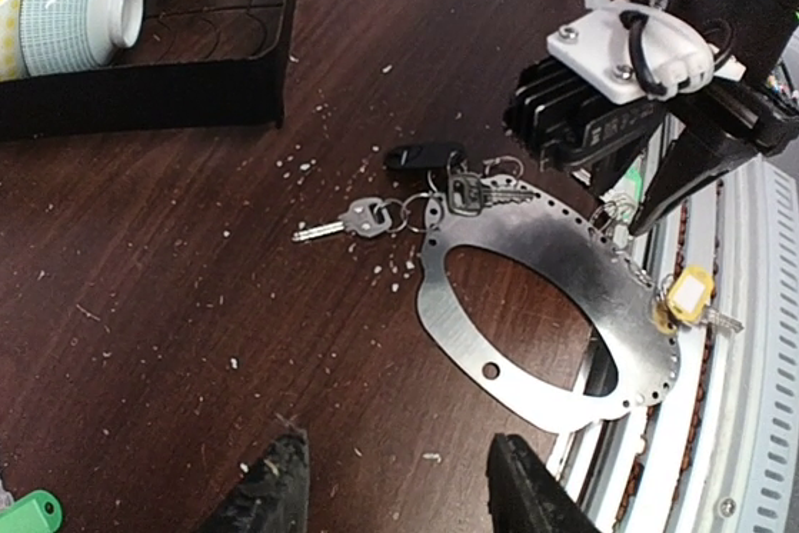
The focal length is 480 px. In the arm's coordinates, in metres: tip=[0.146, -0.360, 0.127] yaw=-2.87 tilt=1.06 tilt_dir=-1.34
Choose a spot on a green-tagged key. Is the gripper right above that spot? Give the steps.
Green-tagged key: pixel (35, 516)
Going straight down, the gripper lands at: (378, 484)
Gap right in the picture ≈ -0.164 m
Gap up in the picture ≈ -0.044 m
Picture right, in the arm's axes = (cos(yaw), sin(yaw)) = (cos(-2.87), sin(-2.87)) = (-0.963, -0.268)
Picture up, in the arm's axes = (-sin(yaw), cos(yaw)) = (0.268, -0.963)
Move = gap right × picture right + gap up × picture up = -0.164 × (-0.963, -0.268) + (-0.044) × (0.268, -0.963) = (0.146, 0.086) m
New position = tip + move = (0.146, -0.360) + (0.146, 0.086) = (0.292, -0.274) m
Distance to move = √(0.146² + 0.086²) = 0.169 m
Lined up (within 0.02 m)? 0.169 ≥ 0.02, so no
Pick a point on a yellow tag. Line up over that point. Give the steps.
Yellow tag: pixel (689, 295)
Going straight down, the gripper lands at: (378, 484)
Gap right in the picture ≈ 0.175 m
Gap up in the picture ≈ 0.089 m
Picture right, in the arm's axes = (cos(yaw), sin(yaw)) = (cos(-2.87), sin(-2.87)) = (-0.963, -0.268)
Picture up, in the arm's axes = (-sin(yaw), cos(yaw)) = (0.268, -0.963)
Move = gap right × picture right + gap up × picture up = 0.175 × (-0.963, -0.268) + 0.089 × (0.268, -0.963) = (-0.145, -0.133) m
New position = tip + move = (0.146, -0.360) + (-0.145, -0.133) = (0.001, -0.493) m
Distance to move = √((-0.145)² + (-0.133)²) = 0.197 m
Already lined up (within 0.02 m)? 0.197 ≥ 0.02, so no
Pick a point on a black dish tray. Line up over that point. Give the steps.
Black dish tray: pixel (206, 63)
Going straight down, the gripper lands at: (378, 484)
Gap right in the picture ≈ -0.096 m
Gap up in the picture ≈ 0.177 m
Picture right, in the arm's axes = (cos(yaw), sin(yaw)) = (cos(-2.87), sin(-2.87)) = (-0.963, -0.268)
Picture up, in the arm's axes = (-sin(yaw), cos(yaw)) = (0.268, -0.963)
Move = gap right × picture right + gap up × picture up = -0.096 × (-0.963, -0.268) + 0.177 × (0.268, -0.963) = (0.140, -0.145) m
New position = tip + move = (0.146, -0.360) + (0.140, -0.145) = (0.286, -0.505) m
Distance to move = √(0.140² + (-0.145)²) = 0.202 m
Already lined up (within 0.02 m)? 0.202 ≥ 0.02, so no
